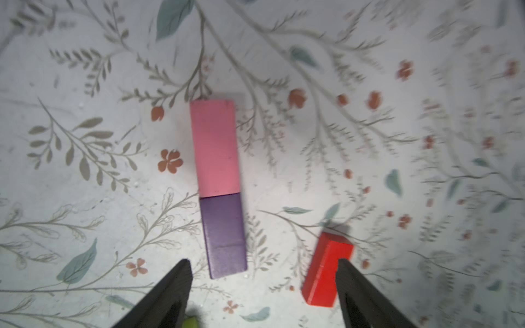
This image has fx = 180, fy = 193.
fingertips to the pink block at (214,148) under 5 cm?
1. Yes
2. No
2
How far forward along the approach axis does the purple block at (224,235) sit relative to the gripper's fingertips?
1. 1.6 cm
2. 3.5 cm
2
Where does the purple block at (224,235) sit, left or right, with respect to the gripper?
1. right
2. left
2
how far to strafe and how far to raise or lower to aim at the red block at (324,269)
1. left: 5.5 cm, up: 6.2 cm
2. right: 5.5 cm, down: 6.2 cm
3. left: 5.5 cm, down: 6.2 cm
4. right: 5.5 cm, up: 6.2 cm
2
How far forward of the tool tip is the red block at (324,269), along the tool axis?
1. 2.2 cm
2. 4.2 cm
2
